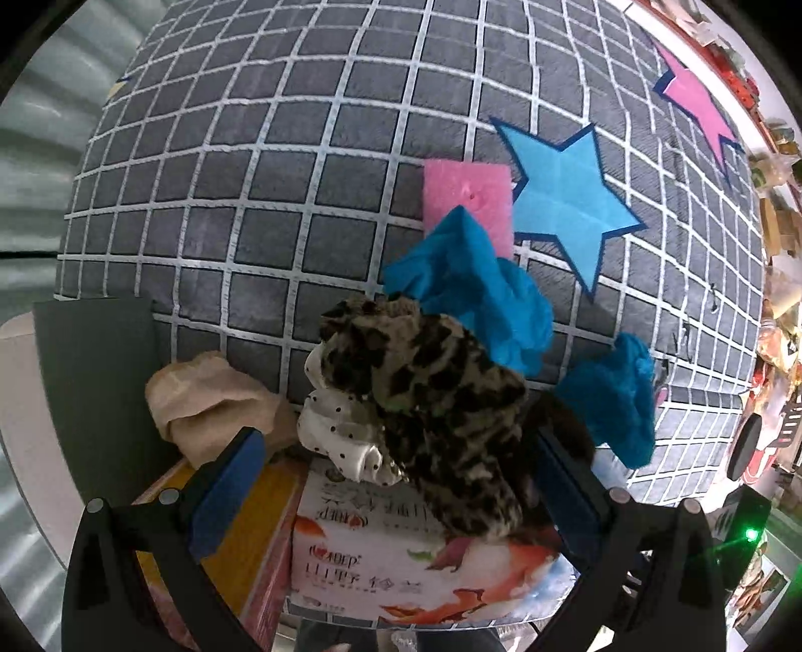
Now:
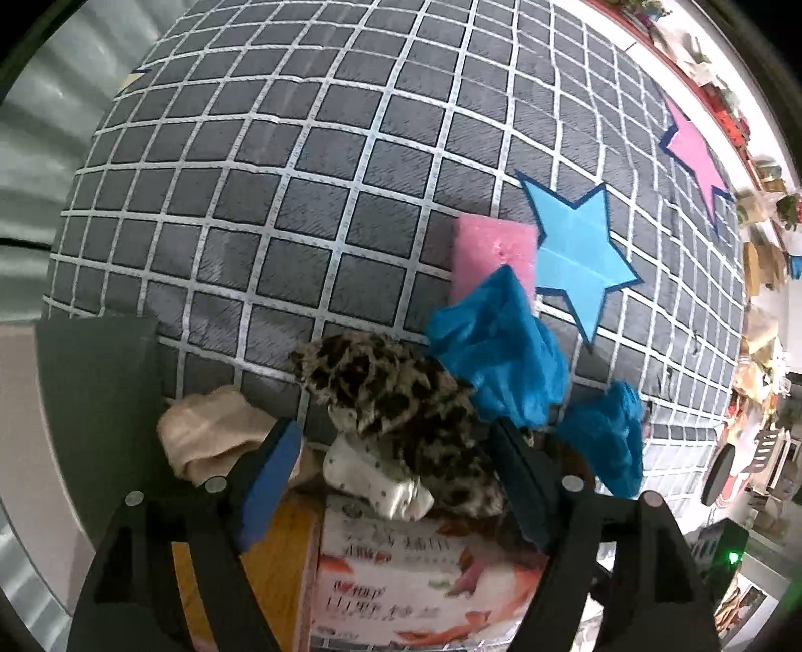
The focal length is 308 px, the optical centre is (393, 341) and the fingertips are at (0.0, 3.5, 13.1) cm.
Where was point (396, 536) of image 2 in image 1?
[378, 501]
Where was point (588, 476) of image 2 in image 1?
[588, 439]
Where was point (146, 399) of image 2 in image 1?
[144, 372]
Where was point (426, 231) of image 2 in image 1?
[395, 183]
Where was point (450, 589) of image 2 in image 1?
[433, 562]
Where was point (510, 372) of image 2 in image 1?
[474, 320]
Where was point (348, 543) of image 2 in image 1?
[325, 506]
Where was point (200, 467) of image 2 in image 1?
[182, 427]
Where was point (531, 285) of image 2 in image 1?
[506, 229]
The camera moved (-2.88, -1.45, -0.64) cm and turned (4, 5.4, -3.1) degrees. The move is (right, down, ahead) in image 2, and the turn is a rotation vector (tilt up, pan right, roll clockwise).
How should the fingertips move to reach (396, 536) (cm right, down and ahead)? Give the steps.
Same point in image 1: (378, 501)
Lens distortion: noticeable, but triangulation still works here
With the camera's turn undone = (378, 501) rotated by (-4, -5.4, 3.1) degrees = (338, 529)
Disparity in x = 338 - 396 = -58 px
Pixels from centre = 338 - 393 = -55 px
Depth = (focal length * move right - pixels from centre * move ahead) / disparity = (308 * (-2.88) - (-55) * (-0.64)) / (-58) = (-887.04 - 35.2) / (-58) = -922.24 / (-58) = 15.9 cm
Right of the camera: about 0.2 cm
Down from the camera: about 11.8 cm
Offset = (right, down, depth) - fingertips = (0.2, 11.8, 15.9) - (0.0, 3.5, 13.1) = (0.2, 8.3, 2.8) cm
Between the fingers? no
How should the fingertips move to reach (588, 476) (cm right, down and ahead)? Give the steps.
Same point in image 1: (588, 439)
Lens distortion: too large to triangulate
Depth by eye: about 12.8 cm
Right of the camera: about 10.4 cm
Down from the camera: about 7.2 cm
Offset = (right, down, depth) - fingertips = (10.4, 7.2, 12.8) - (0.0, 3.5, 13.1) = (10.4, 3.7, -0.3) cm
Between the fingers? no
